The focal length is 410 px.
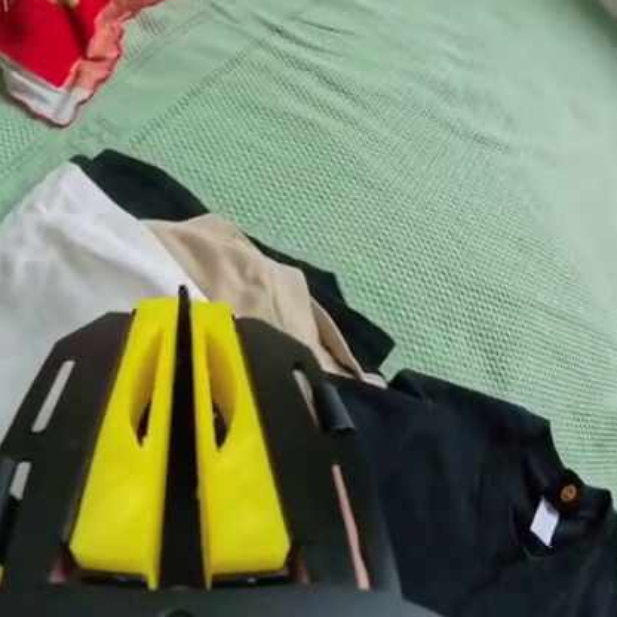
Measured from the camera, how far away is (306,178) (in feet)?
1.288

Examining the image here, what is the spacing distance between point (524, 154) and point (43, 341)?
0.561 metres

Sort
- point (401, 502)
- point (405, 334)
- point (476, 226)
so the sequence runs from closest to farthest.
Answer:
point (401, 502), point (405, 334), point (476, 226)

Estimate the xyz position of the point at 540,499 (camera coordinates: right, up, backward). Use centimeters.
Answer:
(24.3, -18.2, -36.7)

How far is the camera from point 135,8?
1.293 ft

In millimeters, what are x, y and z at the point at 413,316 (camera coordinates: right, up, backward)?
(97, -7, -383)

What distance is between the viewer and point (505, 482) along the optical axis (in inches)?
14.31

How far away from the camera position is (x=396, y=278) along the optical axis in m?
0.388

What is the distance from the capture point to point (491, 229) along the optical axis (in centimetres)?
43.8

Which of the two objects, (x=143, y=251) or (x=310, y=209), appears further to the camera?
(x=310, y=209)

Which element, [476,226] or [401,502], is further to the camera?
[476,226]

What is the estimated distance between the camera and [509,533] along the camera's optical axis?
0.355 m

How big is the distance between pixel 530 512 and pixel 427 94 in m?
0.466

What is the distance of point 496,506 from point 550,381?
0.145 m

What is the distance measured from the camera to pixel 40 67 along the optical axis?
0.324m

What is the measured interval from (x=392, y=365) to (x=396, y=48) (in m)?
0.398

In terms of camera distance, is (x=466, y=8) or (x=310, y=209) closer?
(x=310, y=209)

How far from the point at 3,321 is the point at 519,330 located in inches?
17.89

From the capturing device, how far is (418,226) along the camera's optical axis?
410mm

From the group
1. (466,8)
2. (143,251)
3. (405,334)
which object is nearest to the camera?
(143,251)

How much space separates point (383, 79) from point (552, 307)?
0.320 meters

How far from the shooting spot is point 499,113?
1.639ft

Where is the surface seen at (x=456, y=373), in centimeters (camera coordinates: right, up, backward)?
(14.0, -5.8, -38.4)
